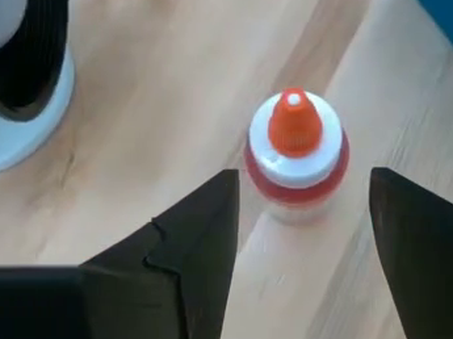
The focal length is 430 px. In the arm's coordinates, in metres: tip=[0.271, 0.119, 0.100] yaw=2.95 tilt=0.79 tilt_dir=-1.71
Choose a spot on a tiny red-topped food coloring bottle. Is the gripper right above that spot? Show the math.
Tiny red-topped food coloring bottle: pixel (294, 154)
Where the gripper would land: (307, 210)
Offset right in the picture: about -0.003 m
Offset up in the picture: about 0.011 m
Picture right, in the arm's axes = (cos(yaw), sin(yaw)) = (cos(2.95), sin(2.95)) = (-0.982, 0.190)
Picture up, in the arm's axes = (-sin(yaw), cos(yaw)) = (-0.190, -0.982)
Move = offset right * picture right + offset up * picture up = -0.003 * (-0.982, 0.190) + 0.011 * (-0.190, -0.982) = (0.001, -0.011) m
New position = tip + move = (0.271, 0.119) + (0.001, -0.011) = (0.272, 0.108) m
Length of the move = sqrt(0.001^2 + (-0.011)^2) = 0.011 m
Lined up (within 0.02 m)? 0.011 < 0.02, so yes
